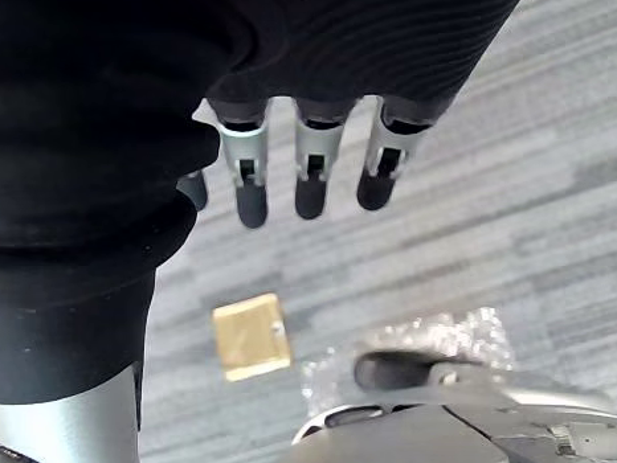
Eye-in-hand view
- Tell me how far into the scene the point at (186, 384) sits, measured from the camera. No need to be exact.
- ~60 cm.
- Tell me how far into the scene the point at (597, 290) sits, measured from the camera. No need to be exact.
- ~54 cm.
- Tell me how far into the scene the point at (188, 89) sits, measured from the camera. No need to be exact.
- ~6 cm.
- Tell me how far into the scene the point at (64, 458) sits, measured from the camera. No need to be exact.
- ~8 cm.
- Tell me how far into the scene the point at (154, 331) sits, measured from the camera. No need to be exact.
- ~63 cm.
